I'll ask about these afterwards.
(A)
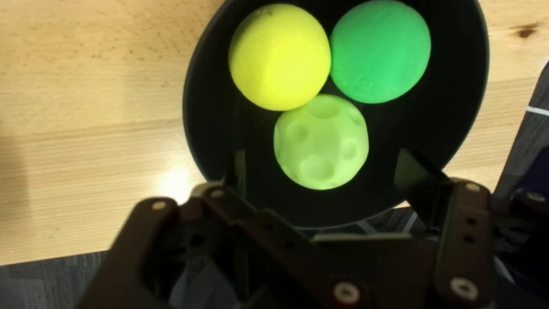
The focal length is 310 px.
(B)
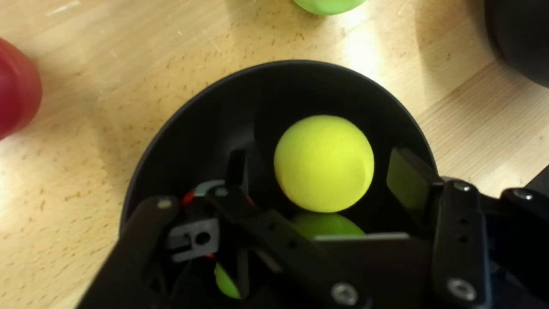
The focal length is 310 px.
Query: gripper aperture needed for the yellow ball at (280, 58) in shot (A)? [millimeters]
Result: 58
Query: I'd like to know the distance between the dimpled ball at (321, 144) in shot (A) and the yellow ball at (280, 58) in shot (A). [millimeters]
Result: 56
